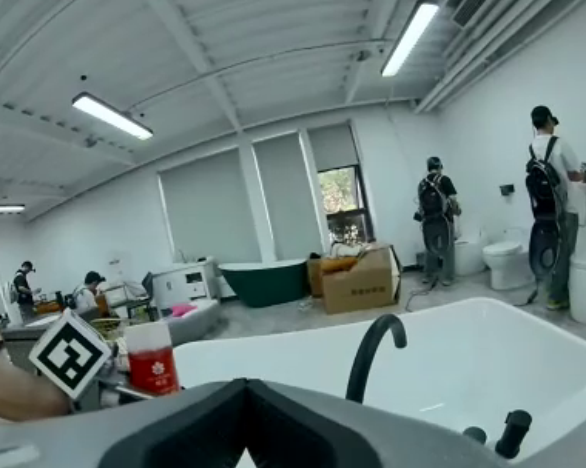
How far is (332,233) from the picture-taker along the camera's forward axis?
3.812m

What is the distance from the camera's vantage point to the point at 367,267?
91.90 inches

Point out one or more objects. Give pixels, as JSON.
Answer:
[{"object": "tub", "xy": [554, 342]}, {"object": "bottle", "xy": [153, 362]}]

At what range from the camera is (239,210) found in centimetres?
361.2

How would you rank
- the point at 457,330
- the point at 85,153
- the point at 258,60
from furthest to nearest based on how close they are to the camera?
the point at 85,153
the point at 258,60
the point at 457,330

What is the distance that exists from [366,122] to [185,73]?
8.550 feet

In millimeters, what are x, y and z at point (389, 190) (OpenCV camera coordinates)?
(1447, -672, 3531)

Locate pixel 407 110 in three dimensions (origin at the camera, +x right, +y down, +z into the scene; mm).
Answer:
(1831, -1959, 3493)

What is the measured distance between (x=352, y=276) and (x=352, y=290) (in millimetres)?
146

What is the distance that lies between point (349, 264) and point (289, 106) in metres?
2.390

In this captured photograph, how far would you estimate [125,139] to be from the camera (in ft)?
9.216

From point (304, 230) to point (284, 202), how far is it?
0.523 meters

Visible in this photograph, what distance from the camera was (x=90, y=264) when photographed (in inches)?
136.31

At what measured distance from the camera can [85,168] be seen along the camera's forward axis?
10.095 ft

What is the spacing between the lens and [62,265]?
343.6 centimetres

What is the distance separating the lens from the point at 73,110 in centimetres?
176.0

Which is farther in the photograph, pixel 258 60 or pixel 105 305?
pixel 105 305

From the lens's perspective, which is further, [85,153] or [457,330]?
[85,153]
